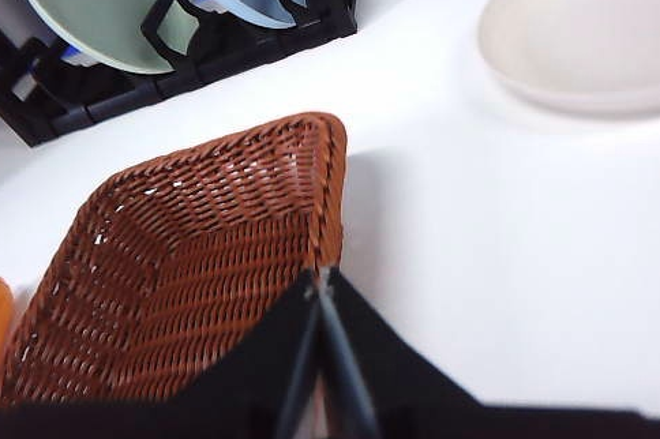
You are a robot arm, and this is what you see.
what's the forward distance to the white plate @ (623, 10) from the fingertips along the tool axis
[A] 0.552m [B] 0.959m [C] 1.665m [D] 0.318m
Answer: [D]
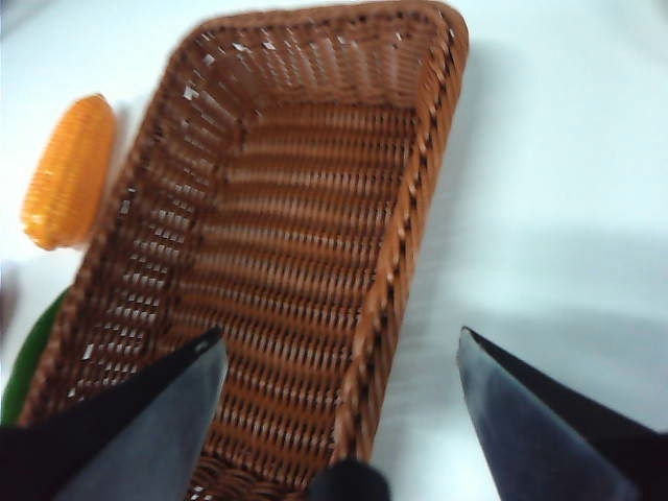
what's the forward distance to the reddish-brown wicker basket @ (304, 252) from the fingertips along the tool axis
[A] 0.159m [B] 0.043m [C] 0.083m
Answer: [A]
